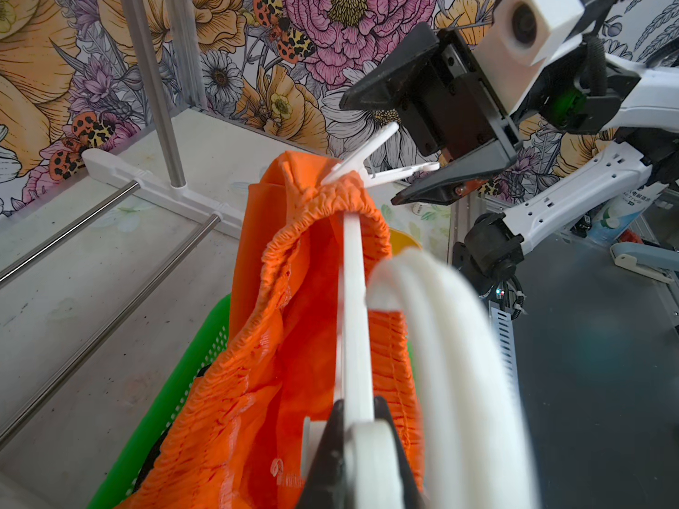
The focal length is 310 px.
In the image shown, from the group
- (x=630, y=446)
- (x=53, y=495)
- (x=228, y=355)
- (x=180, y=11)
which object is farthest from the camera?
(x=180, y=11)

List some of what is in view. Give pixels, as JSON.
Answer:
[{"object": "white plastic hanger", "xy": [352, 311]}]

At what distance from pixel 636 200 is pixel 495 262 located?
18.49 inches

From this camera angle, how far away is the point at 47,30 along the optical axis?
1.672ft

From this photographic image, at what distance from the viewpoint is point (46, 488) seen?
345mm

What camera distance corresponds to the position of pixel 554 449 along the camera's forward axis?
1.416 feet

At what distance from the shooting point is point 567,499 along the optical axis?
397 mm

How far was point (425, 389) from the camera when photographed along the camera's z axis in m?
0.062

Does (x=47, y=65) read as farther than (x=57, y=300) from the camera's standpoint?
Yes

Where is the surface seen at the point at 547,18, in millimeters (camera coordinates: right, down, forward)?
(105, -111, 143)

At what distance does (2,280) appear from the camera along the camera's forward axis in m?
0.457

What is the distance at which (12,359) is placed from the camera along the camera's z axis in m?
0.409

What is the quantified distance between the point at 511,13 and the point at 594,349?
61.3cm

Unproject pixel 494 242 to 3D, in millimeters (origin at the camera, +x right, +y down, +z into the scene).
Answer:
(247, -18, 469)

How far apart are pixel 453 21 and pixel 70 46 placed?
0.684 metres

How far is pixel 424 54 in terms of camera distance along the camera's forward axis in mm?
203

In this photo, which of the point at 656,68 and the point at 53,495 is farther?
the point at 53,495

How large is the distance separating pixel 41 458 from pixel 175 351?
149 mm
